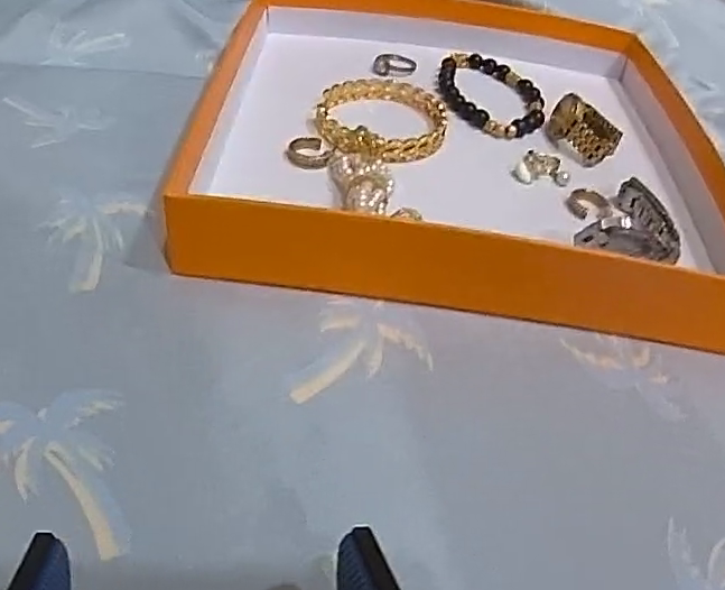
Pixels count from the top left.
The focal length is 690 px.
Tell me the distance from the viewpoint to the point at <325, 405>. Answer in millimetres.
roughly 177 millimetres
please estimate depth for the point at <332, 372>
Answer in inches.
roughly 7.3 inches
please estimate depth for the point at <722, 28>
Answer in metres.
roughly 0.377 metres
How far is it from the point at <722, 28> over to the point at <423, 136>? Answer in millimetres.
roughly 257 millimetres
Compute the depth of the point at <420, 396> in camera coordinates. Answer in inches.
roughly 7.3 inches
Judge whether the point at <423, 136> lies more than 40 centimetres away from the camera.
no
